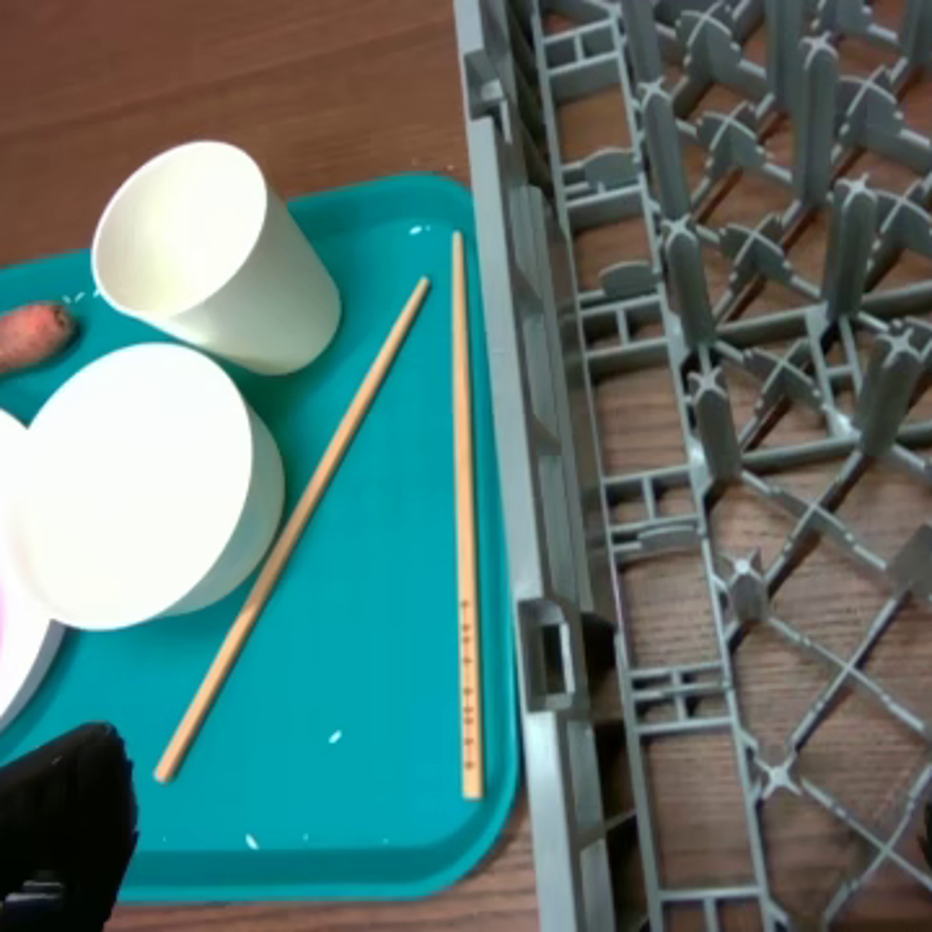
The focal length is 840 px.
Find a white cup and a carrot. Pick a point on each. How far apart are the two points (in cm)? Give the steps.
White cup: at (244, 283), depth: about 32.2 cm
Carrot: at (27, 335), depth: about 41.1 cm
Offset across the image: about 13.8 cm
Depth offset = 41.1 - 32.2 = 8.9 cm
Distance = sqrt(offset across the image^2 + depth offset^2) = sqrt(13.8^2 + 8.9^2) = 16.4 cm
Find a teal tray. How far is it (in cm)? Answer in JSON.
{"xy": [296, 816], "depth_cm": 32.8}
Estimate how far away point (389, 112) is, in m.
0.424
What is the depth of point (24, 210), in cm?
47.9
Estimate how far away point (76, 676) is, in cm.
37.5
